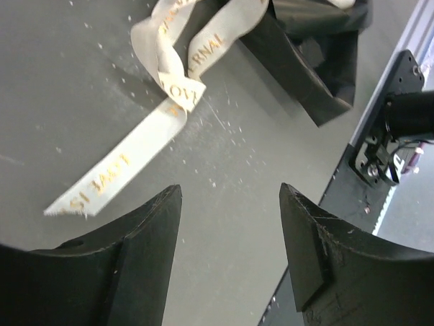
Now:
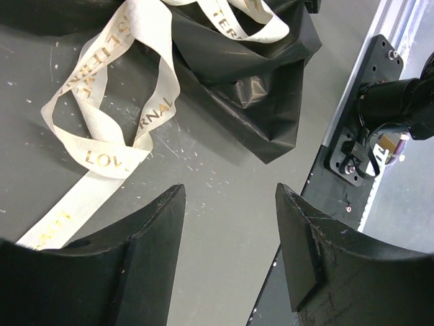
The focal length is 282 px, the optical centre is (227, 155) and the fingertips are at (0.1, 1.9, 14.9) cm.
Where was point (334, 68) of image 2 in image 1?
[365, 74]
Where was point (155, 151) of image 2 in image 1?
[205, 119]
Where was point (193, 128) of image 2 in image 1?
[241, 104]
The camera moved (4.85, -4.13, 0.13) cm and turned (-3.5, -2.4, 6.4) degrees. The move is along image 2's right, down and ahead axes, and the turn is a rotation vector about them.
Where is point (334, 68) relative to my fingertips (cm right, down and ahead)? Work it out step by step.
Match in image 1: (365, 74)
Lens distortion: small
Without the rotation = (365, 74) rotated by (3.5, 2.4, -6.4) degrees = (372, 37)
Parallax in x = 372 - 334 = 38 px
Pixels from centre = 372 - 227 = 145 px
Depth = (focal length * move right - pixels from centre * move ahead) / parallax = (282 * 4.85 - 145 * 0.13) / 38 = (1367.7 - 18.85) / 38 = 1348.85 / 38 = 35.5 cm
Right of the camera = (x - centre x) * depth / focal length = (334 - 227) * 35.5 / 282 = 13.5 cm
Down from the camera = (y - centre y) * depth / focal length = (68 - 155) * 35.5 / 282 = -11.0 cm
Offset = (right, down, depth) - fingertips = (13.5, -11.0, 35.5) - (0.1, 1.9, 14.9) = (13.4, -12.9, 20.6) cm
Between the fingers? no
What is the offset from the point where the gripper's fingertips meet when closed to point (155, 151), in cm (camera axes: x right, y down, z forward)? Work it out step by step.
Match in image 1: (205, 119)
Lens distortion: small
Without the rotation = (205, 119) rotated by (3.5, 2.4, -6.4) degrees = (212, 104)
Parallax in x = 212 - 155 = 57 px
Pixels from centre = 212 - 227 = -15 px
Depth = (focal length * move right - pixels from centre * move ahead) / parallax = (282 * 4.85 - (-15) * 0.13) / 57 = (1367.7 - (-1.95)) / 57 = 1369.65 / 57 = 24.0 cm
Right of the camera = (x - centre x) * depth / focal length = (155 - 227) * 24.0 / 282 = -6.1 cm
Down from the camera = (y - centre y) * depth / focal length = (151 - 155) * 24.0 / 282 = -0.3 cm
Offset = (right, down, depth) - fingertips = (-6.1, -0.3, 24.0) - (0.1, 1.9, 14.9) = (-6.2, -2.2, 9.1) cm
Between the fingers? no
